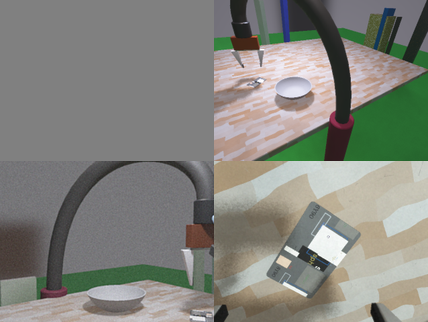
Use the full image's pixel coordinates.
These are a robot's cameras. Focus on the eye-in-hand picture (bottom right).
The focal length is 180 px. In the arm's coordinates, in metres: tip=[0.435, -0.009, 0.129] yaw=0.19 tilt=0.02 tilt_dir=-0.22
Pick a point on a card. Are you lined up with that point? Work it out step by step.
Card: at (312, 251)
Going straight down, the gripper lands at: (304, 249)
Offset right in the picture ≈ 0.008 m
Offset up in the picture ≈ -0.002 m
Picture right, in the arm's axes = (cos(yaw), sin(yaw)) = (cos(0.19), sin(0.19)) = (0.982, 0.189)
Picture up, in the arm's axes = (-sin(yaw), cos(yaw)) = (-0.189, 0.982)
Move = offset right * picture right + offset up * picture up = 0.008 * (0.982, 0.189) + (-0.002) * (-0.189, 0.982) = (0.008, 0.000) m
Target = tip + move = (0.435, -0.009) + (0.008, 0.000) = (0.443, -0.009) m
Distance to move = sqrt(0.008^2 + 0.000^2) = 0.008 m
Lined up (within 0.02 m)? 0.008 < 0.02, so yes
